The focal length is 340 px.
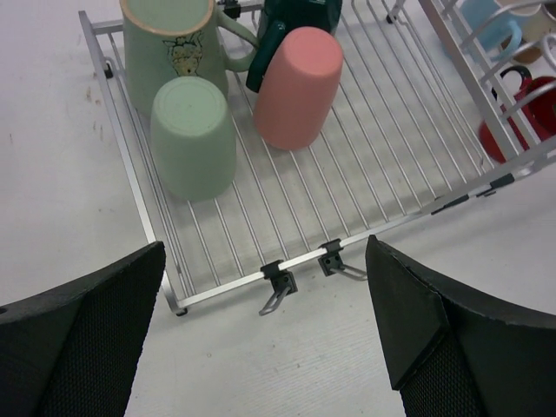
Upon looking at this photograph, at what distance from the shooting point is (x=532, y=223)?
1.494ft

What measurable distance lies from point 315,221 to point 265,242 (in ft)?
0.215

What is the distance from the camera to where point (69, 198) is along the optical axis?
0.357 metres

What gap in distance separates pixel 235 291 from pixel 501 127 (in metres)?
0.278

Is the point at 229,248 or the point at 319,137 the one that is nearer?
the point at 229,248

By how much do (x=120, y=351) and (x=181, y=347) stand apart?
0.251 m

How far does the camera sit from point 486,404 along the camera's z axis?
6.9 centimetres

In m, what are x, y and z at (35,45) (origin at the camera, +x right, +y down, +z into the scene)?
(-0.297, -0.198, 0.400)

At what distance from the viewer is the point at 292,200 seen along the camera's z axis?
1.318 ft

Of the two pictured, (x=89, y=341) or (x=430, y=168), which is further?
(x=430, y=168)

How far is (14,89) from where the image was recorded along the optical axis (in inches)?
14.98

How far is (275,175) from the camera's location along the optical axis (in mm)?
407

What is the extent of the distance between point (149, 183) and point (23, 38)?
0.240m

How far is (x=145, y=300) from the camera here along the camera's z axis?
12.7 centimetres

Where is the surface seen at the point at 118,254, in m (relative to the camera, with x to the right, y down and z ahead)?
(-0.171, 0.045, 0.350)

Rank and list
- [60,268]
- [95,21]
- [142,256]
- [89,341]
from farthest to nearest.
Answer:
[95,21], [60,268], [142,256], [89,341]

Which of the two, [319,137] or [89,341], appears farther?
[319,137]

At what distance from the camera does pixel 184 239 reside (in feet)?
1.201

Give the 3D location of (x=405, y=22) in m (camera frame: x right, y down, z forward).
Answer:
(0.187, -0.290, 0.515)

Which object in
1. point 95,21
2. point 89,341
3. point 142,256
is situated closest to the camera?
point 89,341

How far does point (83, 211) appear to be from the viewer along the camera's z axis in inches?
14.01

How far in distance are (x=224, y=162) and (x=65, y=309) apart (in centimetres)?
21.7

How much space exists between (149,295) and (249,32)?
0.940ft
